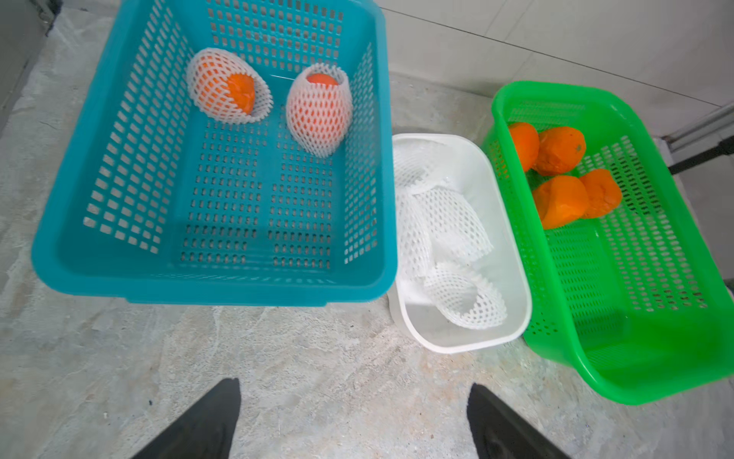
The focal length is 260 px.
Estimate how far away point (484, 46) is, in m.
0.437
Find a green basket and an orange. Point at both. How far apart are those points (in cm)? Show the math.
Green basket: at (633, 306), depth ~ 38.6 cm
Orange: at (559, 196), depth ~ 35.9 cm
Gap across the image ~ 20.1 cm
Depth gap = 38.6 - 35.9 = 2.7 cm
Straight-line distance = sqrt(gap across the image**2 + depth gap**2) = sqrt(20.1**2 + 2.7**2) = 20.3 cm
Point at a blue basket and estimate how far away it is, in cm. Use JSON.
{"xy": [195, 209], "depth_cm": 29.6}
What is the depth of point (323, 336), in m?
0.289
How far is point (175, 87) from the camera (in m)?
0.291
